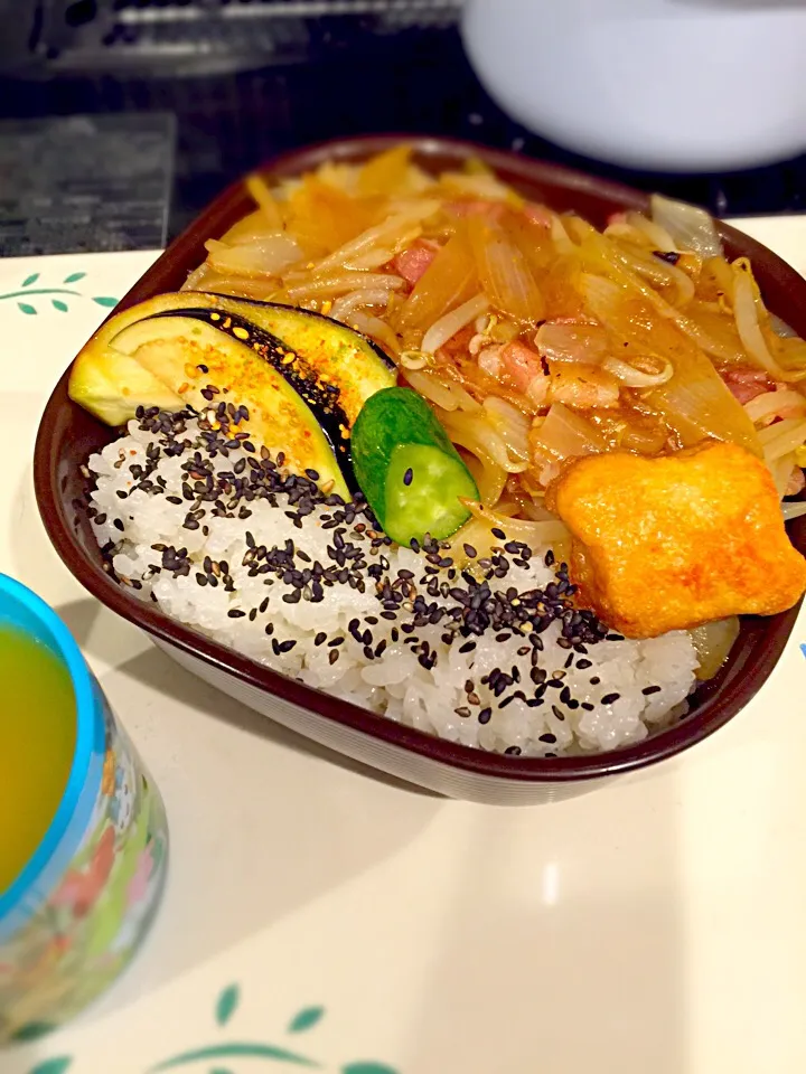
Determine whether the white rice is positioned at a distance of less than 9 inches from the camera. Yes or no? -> No.
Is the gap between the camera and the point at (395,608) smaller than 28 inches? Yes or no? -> Yes.
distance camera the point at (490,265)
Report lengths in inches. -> About 13.4 inches.
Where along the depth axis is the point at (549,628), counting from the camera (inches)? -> About 11.8 inches.
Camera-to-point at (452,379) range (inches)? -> About 12.9 inches.
